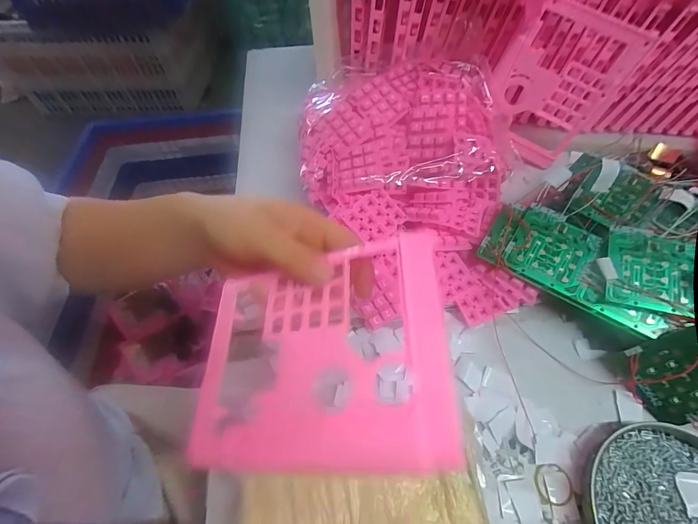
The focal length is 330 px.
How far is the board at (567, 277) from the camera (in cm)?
32.0
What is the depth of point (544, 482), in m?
0.267
